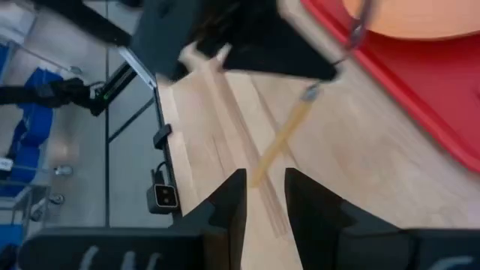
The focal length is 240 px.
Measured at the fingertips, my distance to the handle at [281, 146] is 0.260 m.
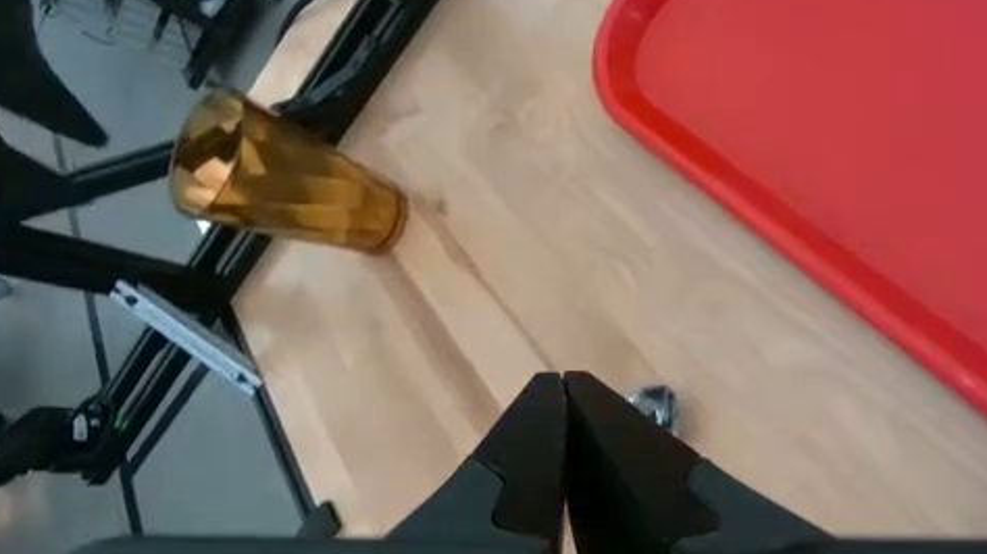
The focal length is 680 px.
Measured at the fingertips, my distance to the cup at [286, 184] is 0.382 m.
